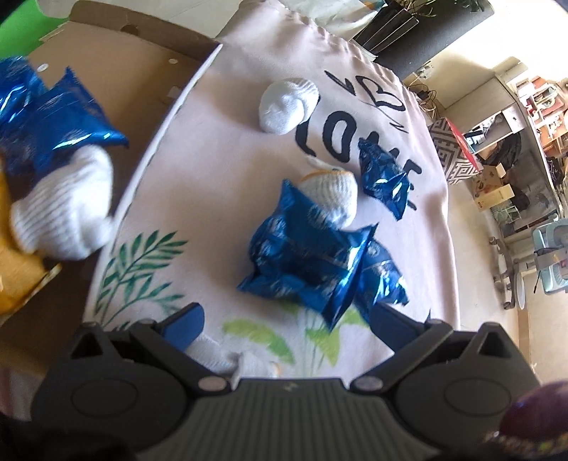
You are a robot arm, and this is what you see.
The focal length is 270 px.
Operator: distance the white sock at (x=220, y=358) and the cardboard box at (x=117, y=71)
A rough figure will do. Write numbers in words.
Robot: eleven inches
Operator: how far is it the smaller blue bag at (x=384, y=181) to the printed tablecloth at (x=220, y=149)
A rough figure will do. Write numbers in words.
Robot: seven inches
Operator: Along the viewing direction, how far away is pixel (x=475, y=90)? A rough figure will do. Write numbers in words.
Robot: fifty-seven inches
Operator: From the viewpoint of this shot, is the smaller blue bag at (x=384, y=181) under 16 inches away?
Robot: yes
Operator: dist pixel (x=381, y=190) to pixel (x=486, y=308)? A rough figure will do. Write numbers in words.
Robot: fifty-six inches
